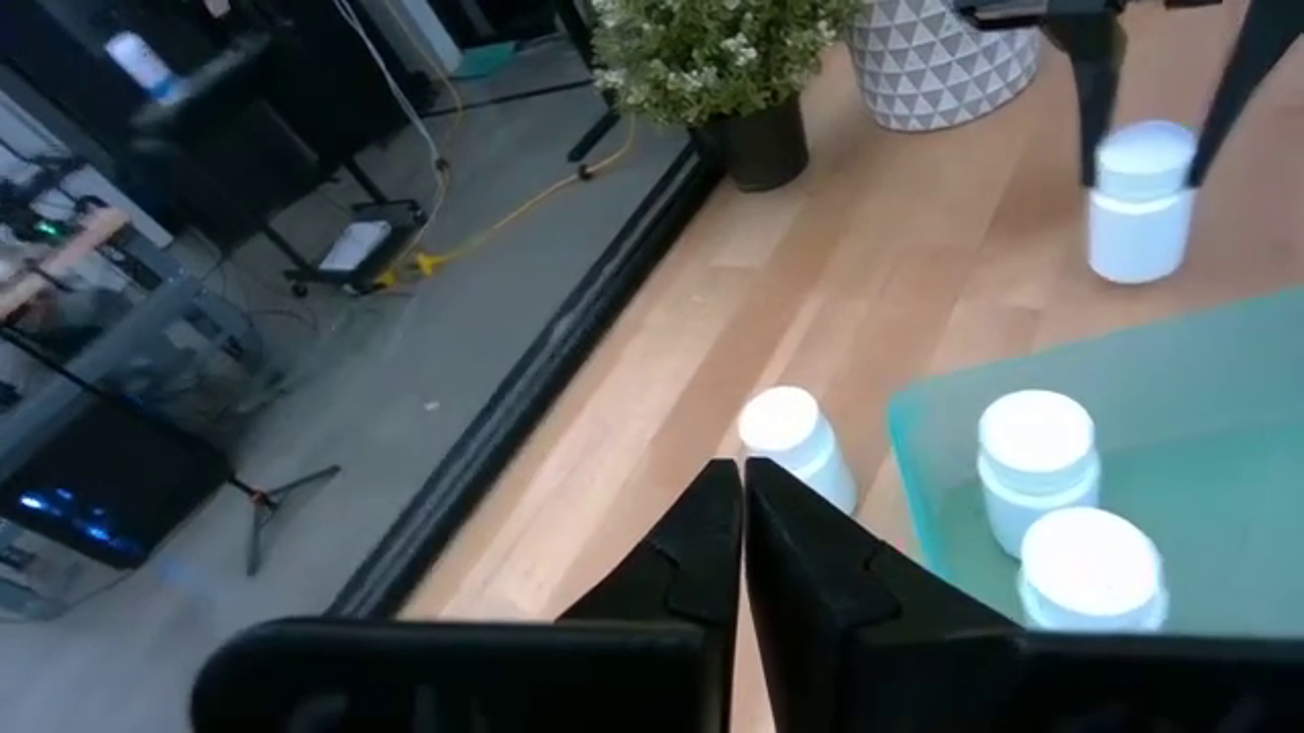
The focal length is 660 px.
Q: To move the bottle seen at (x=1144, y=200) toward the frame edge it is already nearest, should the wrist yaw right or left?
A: left
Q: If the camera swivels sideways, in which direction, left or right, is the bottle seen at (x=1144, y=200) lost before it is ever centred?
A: left
